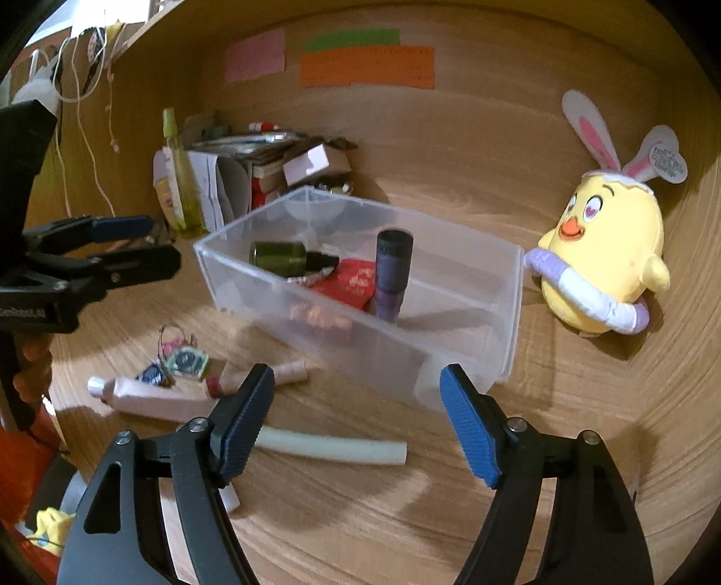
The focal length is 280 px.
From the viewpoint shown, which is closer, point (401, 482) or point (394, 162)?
point (401, 482)

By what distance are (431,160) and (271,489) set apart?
0.401m

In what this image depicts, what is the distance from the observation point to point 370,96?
12.38 inches

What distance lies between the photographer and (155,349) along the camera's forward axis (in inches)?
8.69

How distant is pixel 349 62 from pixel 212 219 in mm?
310

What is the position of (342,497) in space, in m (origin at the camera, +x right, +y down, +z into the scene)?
(-0.008, 0.122, 0.140)

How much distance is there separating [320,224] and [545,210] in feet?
0.994

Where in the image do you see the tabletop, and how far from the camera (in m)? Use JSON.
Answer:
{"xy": [360, 517], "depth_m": 0.129}

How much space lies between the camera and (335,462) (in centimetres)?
15.8

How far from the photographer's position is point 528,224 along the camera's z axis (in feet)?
1.058

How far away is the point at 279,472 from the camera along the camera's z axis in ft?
0.493

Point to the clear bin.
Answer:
(514, 315)

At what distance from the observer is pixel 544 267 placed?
21.6 centimetres

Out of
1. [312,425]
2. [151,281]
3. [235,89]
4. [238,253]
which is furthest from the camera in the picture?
[235,89]

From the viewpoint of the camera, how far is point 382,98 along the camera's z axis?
31.0 centimetres

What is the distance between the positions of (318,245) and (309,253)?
8.2 cm

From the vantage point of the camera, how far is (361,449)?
15.3 centimetres

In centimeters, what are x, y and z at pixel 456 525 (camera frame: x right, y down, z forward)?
(6.2, 14.0, 12.0)

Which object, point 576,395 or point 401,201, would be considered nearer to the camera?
point 576,395
